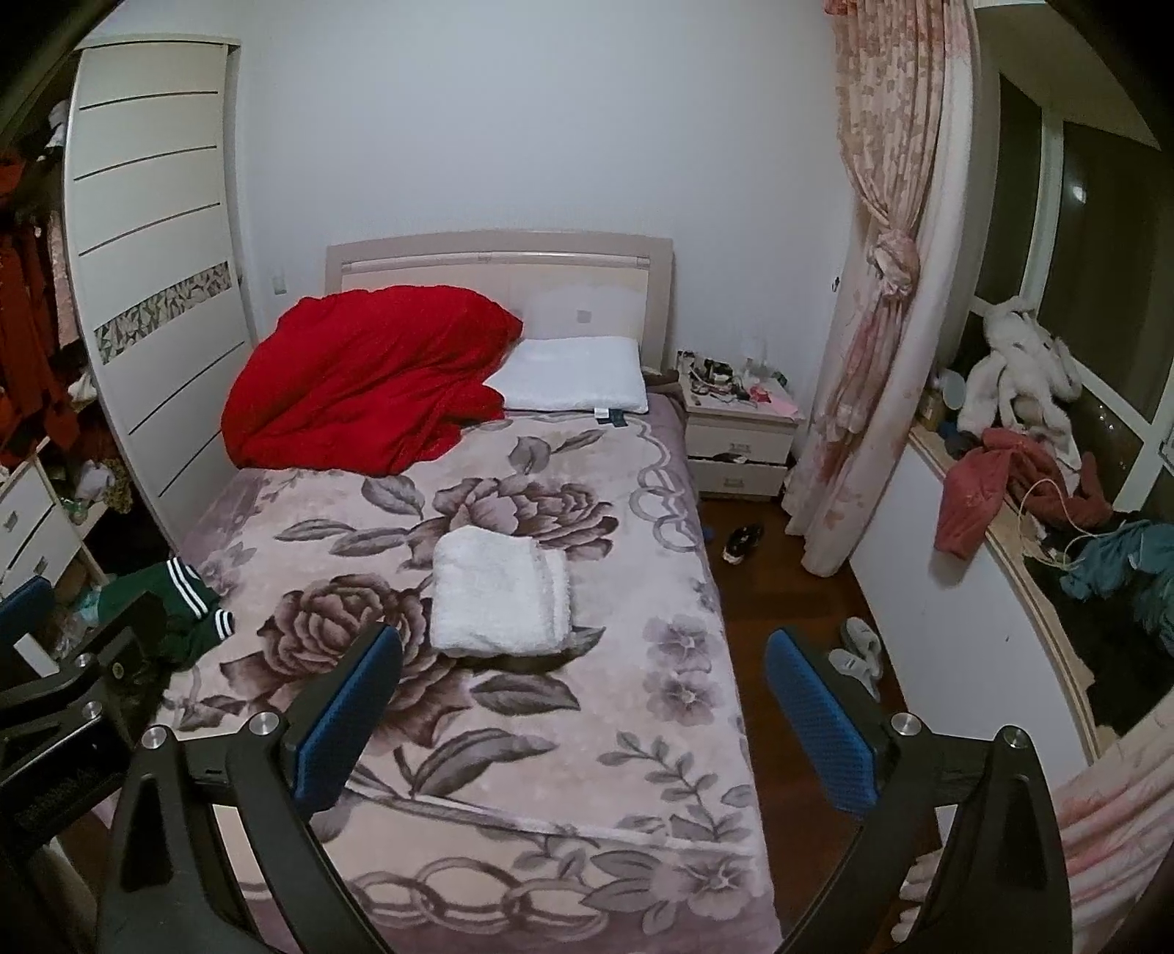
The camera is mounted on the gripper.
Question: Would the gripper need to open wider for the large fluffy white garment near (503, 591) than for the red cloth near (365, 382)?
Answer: no

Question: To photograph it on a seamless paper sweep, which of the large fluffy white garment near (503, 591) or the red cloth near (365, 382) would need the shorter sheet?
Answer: the large fluffy white garment

